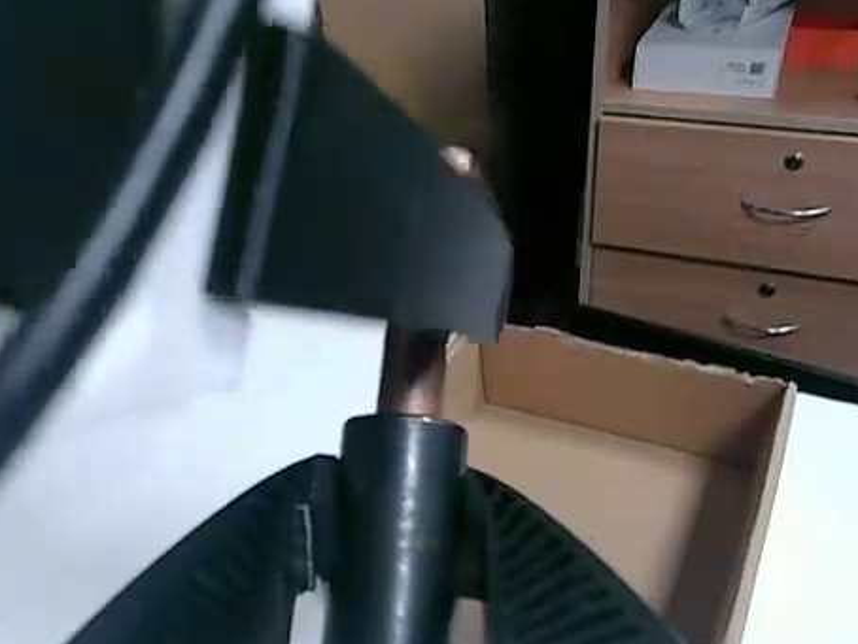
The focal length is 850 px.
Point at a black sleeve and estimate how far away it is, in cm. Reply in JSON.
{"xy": [395, 569], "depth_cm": 12.5}
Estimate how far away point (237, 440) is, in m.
0.43
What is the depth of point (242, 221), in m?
0.09
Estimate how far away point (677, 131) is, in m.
0.99
